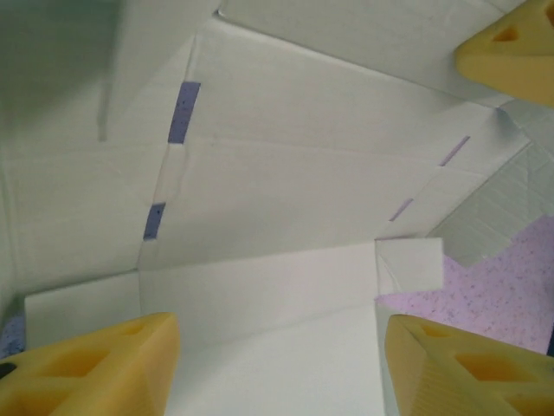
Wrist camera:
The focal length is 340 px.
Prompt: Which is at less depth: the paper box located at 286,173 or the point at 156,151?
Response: point at 156,151

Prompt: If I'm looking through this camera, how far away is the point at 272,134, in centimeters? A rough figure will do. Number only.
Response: 11

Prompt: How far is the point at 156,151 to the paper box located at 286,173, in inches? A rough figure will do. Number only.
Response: 2

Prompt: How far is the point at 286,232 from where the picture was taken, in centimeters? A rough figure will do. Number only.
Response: 16

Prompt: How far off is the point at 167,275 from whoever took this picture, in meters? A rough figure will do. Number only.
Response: 0.14

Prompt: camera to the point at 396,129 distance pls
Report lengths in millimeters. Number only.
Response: 131

